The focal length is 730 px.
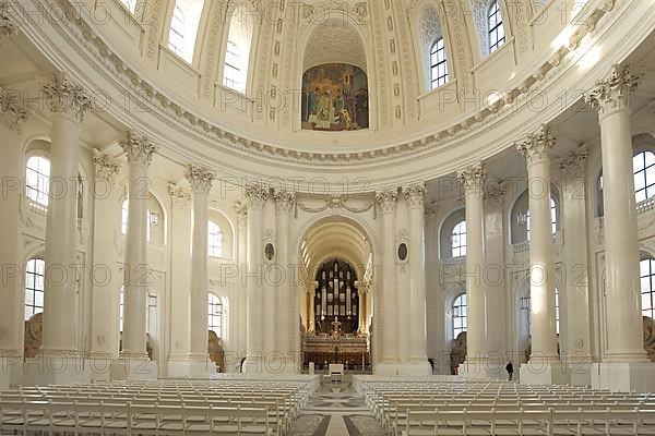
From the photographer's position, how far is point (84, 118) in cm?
2645

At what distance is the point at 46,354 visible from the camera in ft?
70.2

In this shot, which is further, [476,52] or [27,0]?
[476,52]

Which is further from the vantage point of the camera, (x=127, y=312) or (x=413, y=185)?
(x=413, y=185)

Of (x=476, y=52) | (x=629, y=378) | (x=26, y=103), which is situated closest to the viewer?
(x=629, y=378)

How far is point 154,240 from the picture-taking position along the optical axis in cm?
3581

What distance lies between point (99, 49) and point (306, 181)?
15.6m

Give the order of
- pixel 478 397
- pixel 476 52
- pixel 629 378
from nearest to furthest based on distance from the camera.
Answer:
pixel 478 397
pixel 629 378
pixel 476 52

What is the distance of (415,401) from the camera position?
43.0ft

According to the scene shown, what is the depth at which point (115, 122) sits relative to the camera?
27.1m

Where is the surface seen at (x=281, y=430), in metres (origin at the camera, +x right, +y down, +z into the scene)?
(-0.86, 3.95, 13.64)

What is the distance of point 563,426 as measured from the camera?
488 inches

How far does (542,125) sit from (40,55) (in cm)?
1731

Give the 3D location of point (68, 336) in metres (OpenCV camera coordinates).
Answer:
(-7.80, 3.56, 22.05)

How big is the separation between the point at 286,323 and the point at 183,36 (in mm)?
14971

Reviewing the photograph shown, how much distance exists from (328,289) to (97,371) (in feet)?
125

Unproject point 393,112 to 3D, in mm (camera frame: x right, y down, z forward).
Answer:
(3489, -5565, 38719)

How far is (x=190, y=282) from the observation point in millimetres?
34000

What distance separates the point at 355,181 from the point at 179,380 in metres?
17.6

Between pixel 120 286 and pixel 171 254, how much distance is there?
161 inches

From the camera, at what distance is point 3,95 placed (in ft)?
80.4

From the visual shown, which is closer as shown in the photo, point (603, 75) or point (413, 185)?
point (603, 75)

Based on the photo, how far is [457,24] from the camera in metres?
34.8
